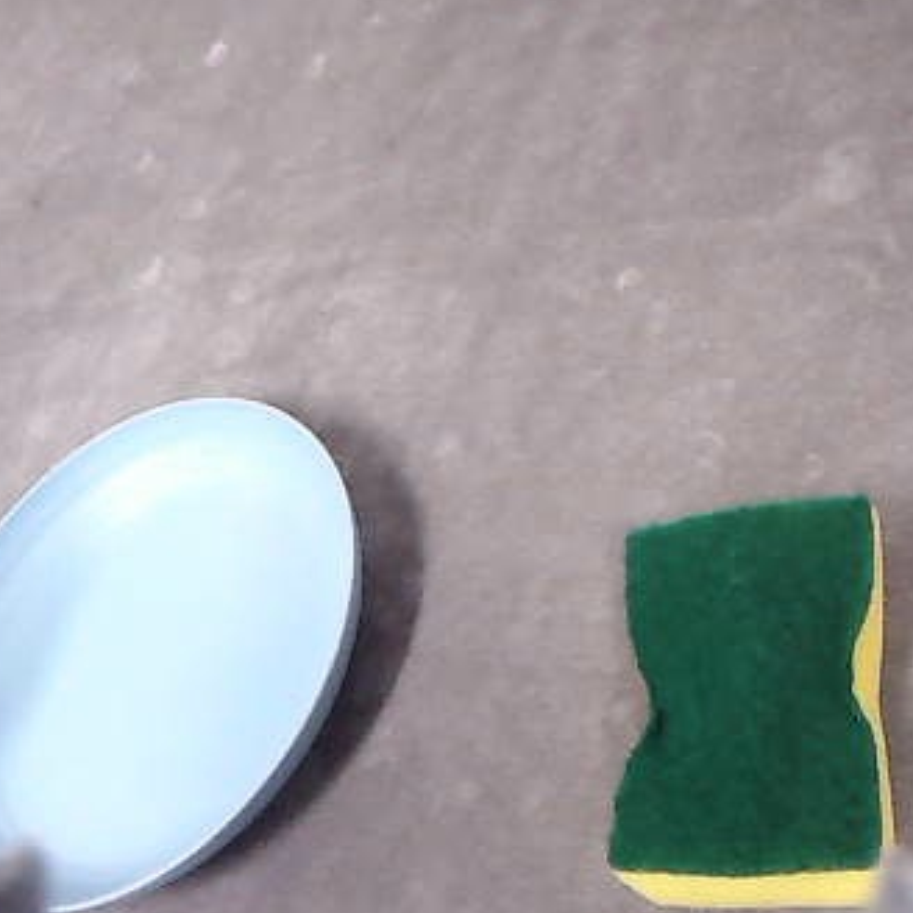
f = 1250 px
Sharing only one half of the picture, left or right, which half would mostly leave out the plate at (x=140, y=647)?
right
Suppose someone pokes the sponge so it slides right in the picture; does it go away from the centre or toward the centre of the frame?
away from the centre
